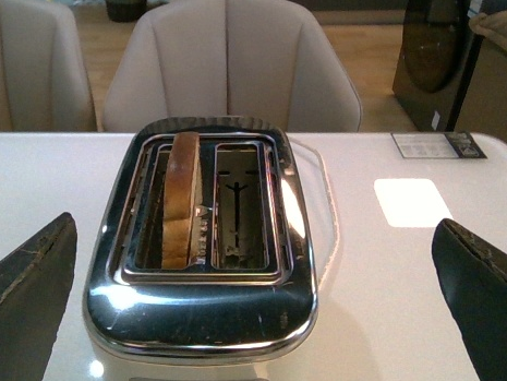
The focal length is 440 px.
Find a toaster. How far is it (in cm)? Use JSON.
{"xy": [214, 324], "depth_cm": 25.3}
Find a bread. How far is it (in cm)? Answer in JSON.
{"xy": [182, 177], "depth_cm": 31.3}
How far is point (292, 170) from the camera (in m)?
0.373
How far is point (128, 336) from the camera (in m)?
0.251
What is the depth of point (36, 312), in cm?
8.1
